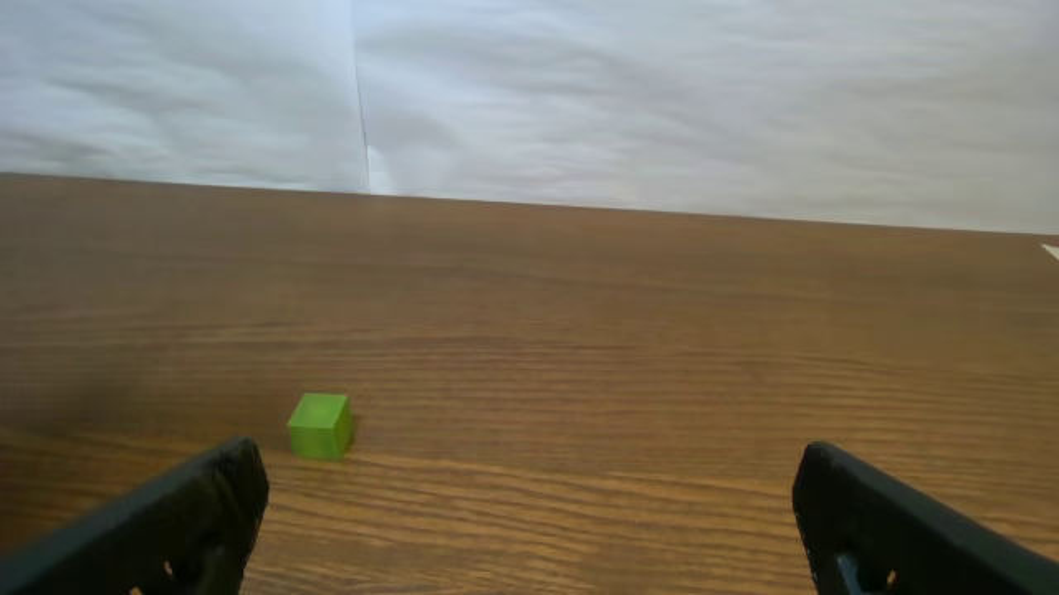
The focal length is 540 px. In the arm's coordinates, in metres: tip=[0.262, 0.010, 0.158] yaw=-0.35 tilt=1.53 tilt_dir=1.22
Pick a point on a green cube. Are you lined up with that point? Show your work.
Green cube: pixel (321, 425)
Going straight down, the gripper lands: below the image
Offset right in the image ~ -0.112 m
Offset up in the image ~ 0.152 m
Image right, in the arm's axes = (cos(yaw), sin(yaw)) = (cos(-0.35), sin(-0.35)) = (0.939, -0.343)
Image up, in the arm's axes = (-sin(yaw), cos(yaw)) = (0.343, 0.939)
Move = offset right * image right + offset up * image up = -0.112 * (0.939, -0.343) + 0.152 * (0.343, 0.939) = (-0.053, 0.181) m
New position = tip + move = (0.262, 0.010) + (-0.053, 0.181) = (0.209, 0.191) m
Length of the move = sqrt((-0.053)**2 + 0.181**2) = 0.189 m
Lined up (within 0.02 m)? 0.189 >= 0.02, so no
